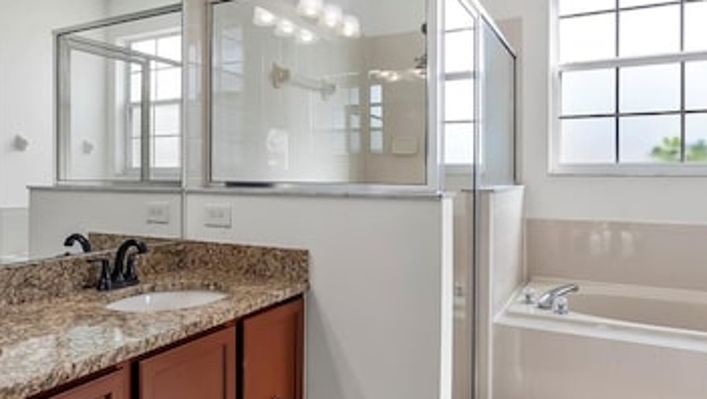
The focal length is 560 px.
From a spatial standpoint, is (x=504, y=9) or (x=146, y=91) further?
(x=504, y=9)

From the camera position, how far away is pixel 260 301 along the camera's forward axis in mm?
1639

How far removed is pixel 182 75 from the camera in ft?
6.87

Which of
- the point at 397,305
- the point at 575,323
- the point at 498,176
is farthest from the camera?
the point at 498,176

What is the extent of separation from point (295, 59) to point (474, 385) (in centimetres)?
170

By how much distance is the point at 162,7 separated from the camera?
1995 millimetres

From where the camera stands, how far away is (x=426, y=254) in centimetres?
175

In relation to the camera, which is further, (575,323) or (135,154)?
(575,323)

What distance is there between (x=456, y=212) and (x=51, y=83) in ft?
4.56

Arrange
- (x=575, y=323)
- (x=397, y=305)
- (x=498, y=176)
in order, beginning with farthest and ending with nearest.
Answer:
(x=498, y=176)
(x=575, y=323)
(x=397, y=305)

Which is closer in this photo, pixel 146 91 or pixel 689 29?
pixel 146 91

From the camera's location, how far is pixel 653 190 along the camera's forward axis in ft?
10.2

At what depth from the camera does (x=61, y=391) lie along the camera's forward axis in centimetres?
102

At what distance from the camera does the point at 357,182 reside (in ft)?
7.31

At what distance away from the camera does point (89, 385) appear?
3.53 feet

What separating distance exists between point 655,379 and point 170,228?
6.36ft

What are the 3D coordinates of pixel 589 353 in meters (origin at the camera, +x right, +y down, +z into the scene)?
(0.94, 0.62, 2.33)

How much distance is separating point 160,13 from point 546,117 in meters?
2.22

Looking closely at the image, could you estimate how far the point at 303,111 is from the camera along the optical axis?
269cm

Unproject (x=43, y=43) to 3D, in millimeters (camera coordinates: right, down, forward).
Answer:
(-915, -458, 1601)

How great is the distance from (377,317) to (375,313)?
0.05 ft

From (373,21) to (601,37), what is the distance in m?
1.53

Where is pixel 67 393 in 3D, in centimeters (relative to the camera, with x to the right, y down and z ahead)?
(-54, 37, 103)
